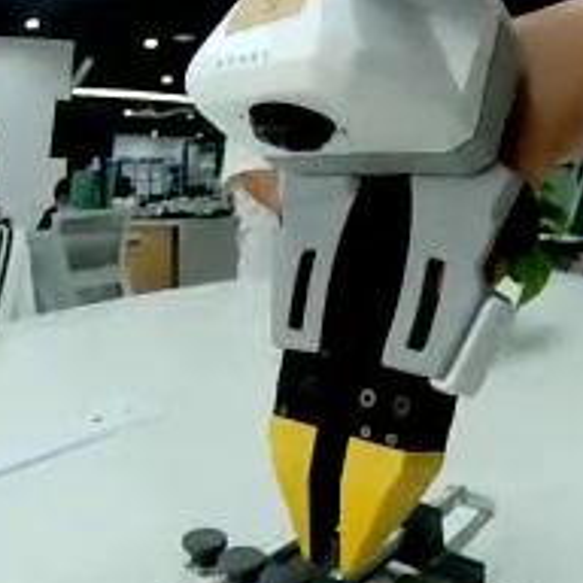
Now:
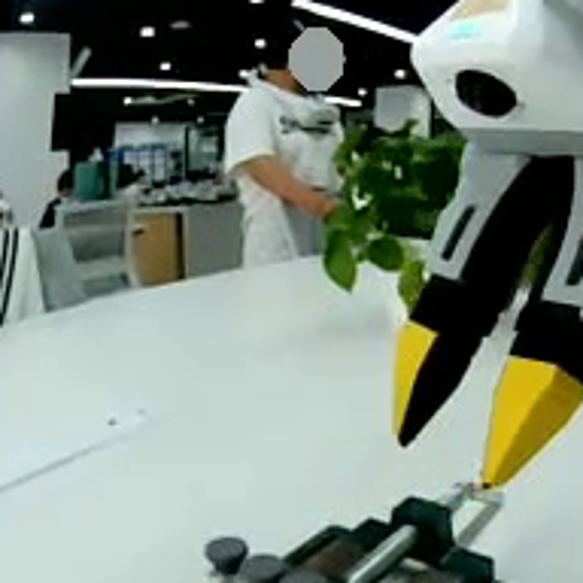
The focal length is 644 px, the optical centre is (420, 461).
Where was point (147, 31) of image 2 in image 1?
[150, 43]
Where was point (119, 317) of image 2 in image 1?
[110, 321]
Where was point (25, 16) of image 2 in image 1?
[31, 22]
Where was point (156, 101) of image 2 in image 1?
[156, 114]
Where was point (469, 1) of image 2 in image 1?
moved
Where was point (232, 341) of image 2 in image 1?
[222, 347]
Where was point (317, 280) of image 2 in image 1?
hidden
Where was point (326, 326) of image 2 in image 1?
hidden
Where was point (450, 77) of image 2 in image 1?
moved
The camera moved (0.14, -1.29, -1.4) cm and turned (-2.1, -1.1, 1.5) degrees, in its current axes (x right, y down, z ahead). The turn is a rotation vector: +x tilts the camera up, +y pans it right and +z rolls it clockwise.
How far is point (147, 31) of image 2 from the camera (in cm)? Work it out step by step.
In image 1: (150, 43)
Lens distortion: too large to triangulate
Depth: about 493.7 cm
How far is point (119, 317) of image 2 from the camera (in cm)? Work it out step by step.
In image 1: (110, 321)
Lens distortion: too large to triangulate
Depth: about 97.9 cm
